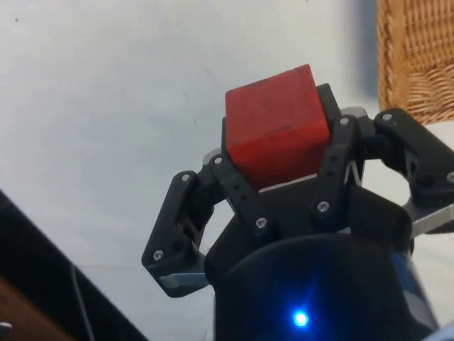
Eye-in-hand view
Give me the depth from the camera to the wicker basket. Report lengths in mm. 415 millimetres.
